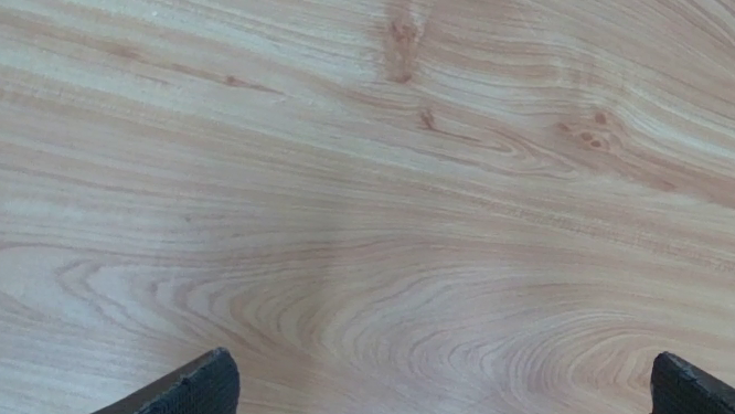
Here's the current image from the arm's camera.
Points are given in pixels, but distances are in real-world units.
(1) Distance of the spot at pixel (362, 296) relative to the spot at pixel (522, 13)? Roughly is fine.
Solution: 5 in
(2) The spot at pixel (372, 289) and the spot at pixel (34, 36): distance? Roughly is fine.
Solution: 6 in
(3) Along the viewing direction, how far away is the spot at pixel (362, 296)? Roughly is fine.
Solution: 11 in
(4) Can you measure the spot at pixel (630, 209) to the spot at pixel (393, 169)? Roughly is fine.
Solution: 4 in
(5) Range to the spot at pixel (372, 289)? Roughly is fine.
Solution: 11 in
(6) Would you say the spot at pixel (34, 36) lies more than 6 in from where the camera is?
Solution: yep
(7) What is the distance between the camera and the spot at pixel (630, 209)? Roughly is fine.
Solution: 12 in
